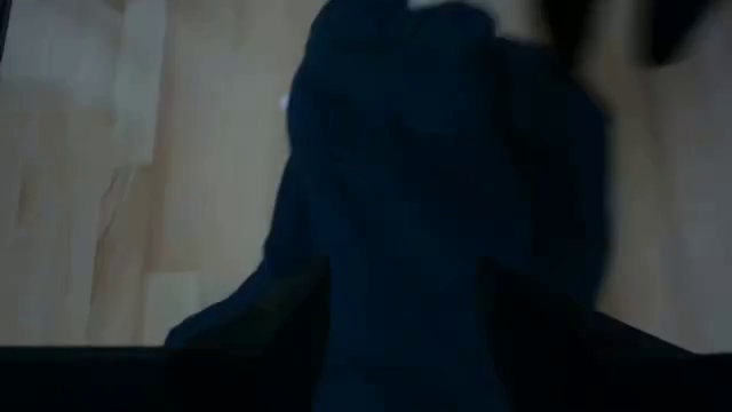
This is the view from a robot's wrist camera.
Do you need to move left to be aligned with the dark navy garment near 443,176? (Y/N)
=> N.
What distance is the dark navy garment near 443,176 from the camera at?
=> Maybe 189 mm.
